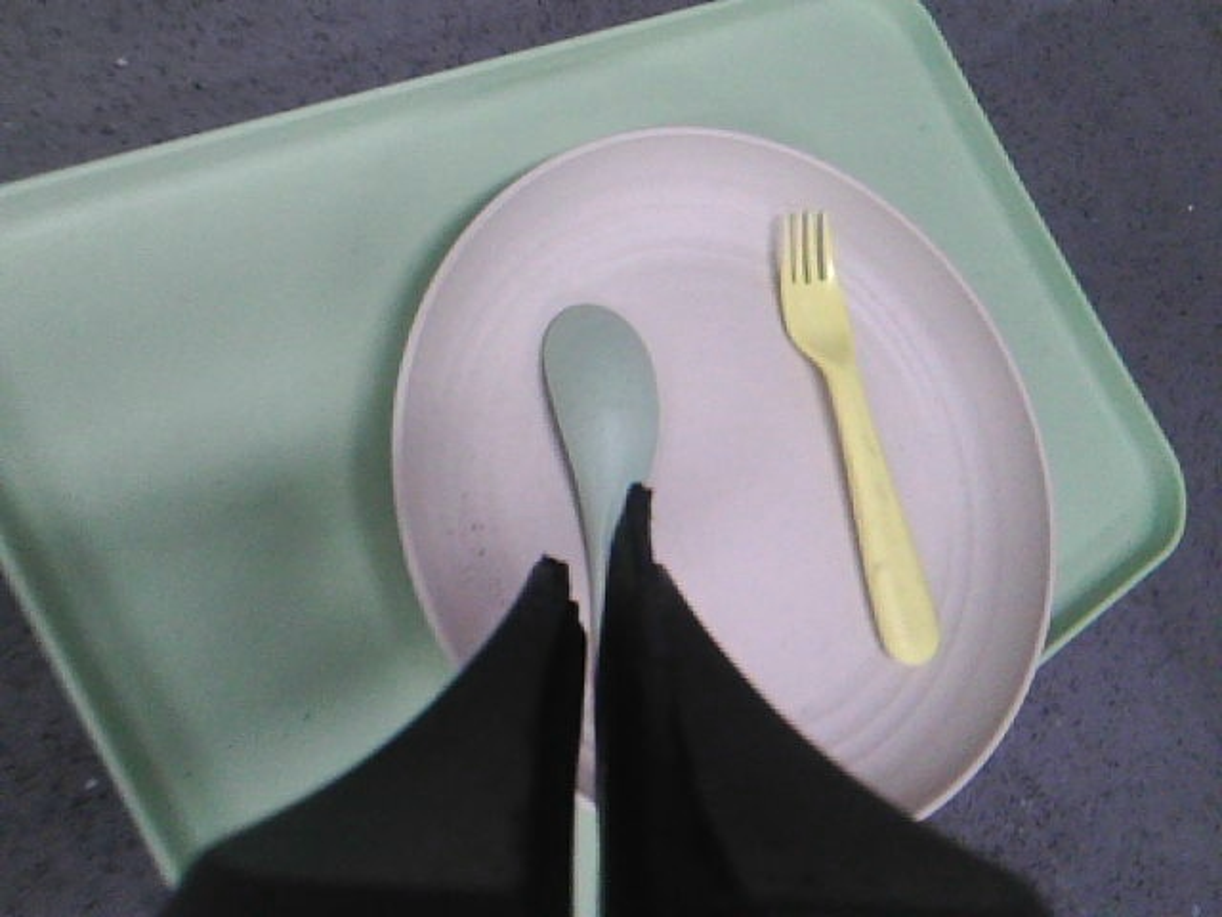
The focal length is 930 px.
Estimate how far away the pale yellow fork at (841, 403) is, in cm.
31.3
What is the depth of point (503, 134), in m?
0.305
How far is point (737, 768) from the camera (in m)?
0.073
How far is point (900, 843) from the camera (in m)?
0.064
